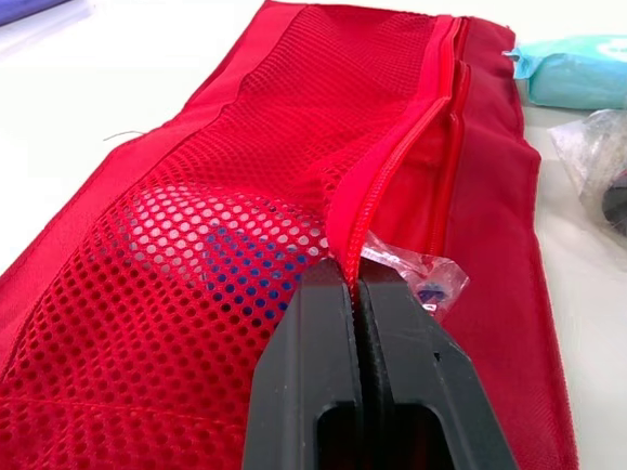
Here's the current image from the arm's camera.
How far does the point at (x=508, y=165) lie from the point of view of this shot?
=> ~0.182 meters.
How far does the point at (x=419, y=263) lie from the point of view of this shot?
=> ~0.125 meters.
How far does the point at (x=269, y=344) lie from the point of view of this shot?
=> ~0.067 meters.
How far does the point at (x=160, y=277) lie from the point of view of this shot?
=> ~0.114 meters.
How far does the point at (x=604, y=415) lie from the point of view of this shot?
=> ~0.110 meters.
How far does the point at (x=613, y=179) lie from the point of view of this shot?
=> ~0.173 meters.
